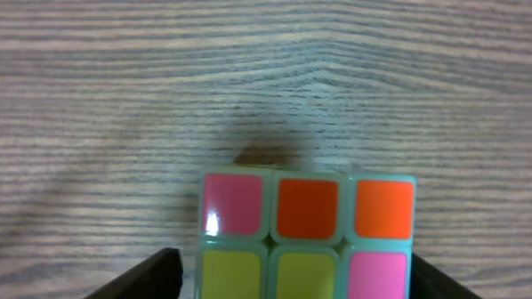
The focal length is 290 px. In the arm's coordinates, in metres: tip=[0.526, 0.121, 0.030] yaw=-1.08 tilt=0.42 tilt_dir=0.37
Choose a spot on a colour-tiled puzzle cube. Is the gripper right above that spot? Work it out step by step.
Colour-tiled puzzle cube: pixel (308, 240)
Going straight down, the gripper lands at: (279, 265)
Error right in the picture ≈ 0.006 m
Error up in the picture ≈ 0.015 m
Picture right, in the arm's axes = (cos(yaw), sin(yaw)) = (cos(-1.08), sin(-1.08)) = (0.471, -0.882)
Picture up, in the arm's axes = (-sin(yaw), cos(yaw)) = (0.882, 0.471)
Move = error right × picture right + error up × picture up = 0.006 × (0.471, -0.882) + 0.015 × (0.882, 0.471) = (0.016, 0.002) m
Goal = tip + move = (0.526, 0.121) + (0.016, 0.002) = (0.542, 0.123) m
Length of the move = √(0.016² + 0.002²) = 0.016 m
Lined up (within 0.02 m)? 0.016 < 0.02, so yes
